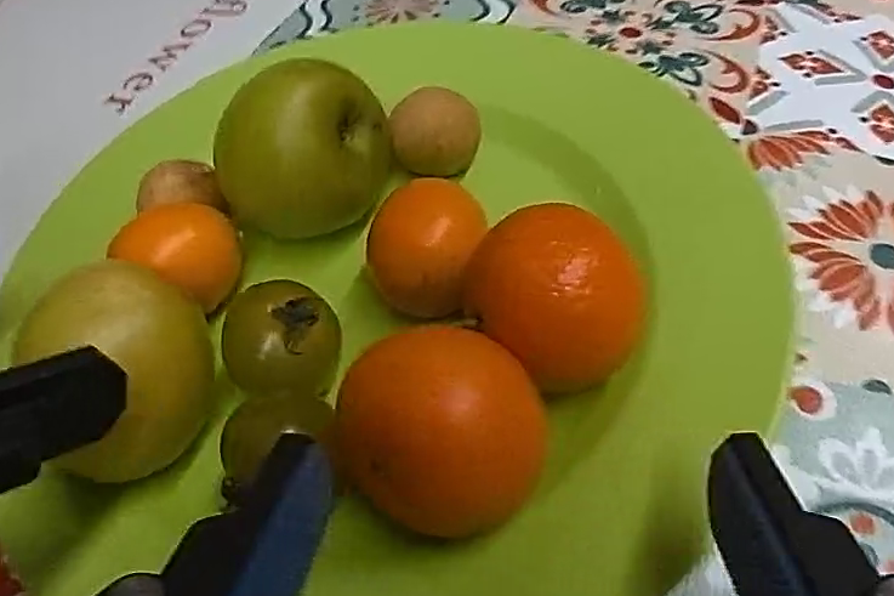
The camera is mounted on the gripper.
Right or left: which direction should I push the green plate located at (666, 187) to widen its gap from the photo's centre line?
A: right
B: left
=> A: right
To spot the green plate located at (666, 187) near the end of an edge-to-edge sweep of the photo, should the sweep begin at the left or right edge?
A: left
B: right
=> A: left
